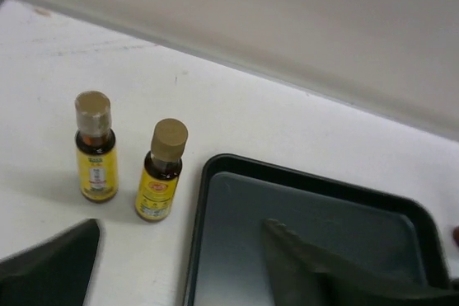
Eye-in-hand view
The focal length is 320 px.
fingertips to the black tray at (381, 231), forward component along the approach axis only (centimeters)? About 16.0 centimeters.
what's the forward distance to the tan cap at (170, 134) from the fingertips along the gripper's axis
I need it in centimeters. About 11.9 centimeters.
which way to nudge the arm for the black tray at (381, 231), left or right Right.
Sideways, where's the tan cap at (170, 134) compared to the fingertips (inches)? 0.4 inches to the left.
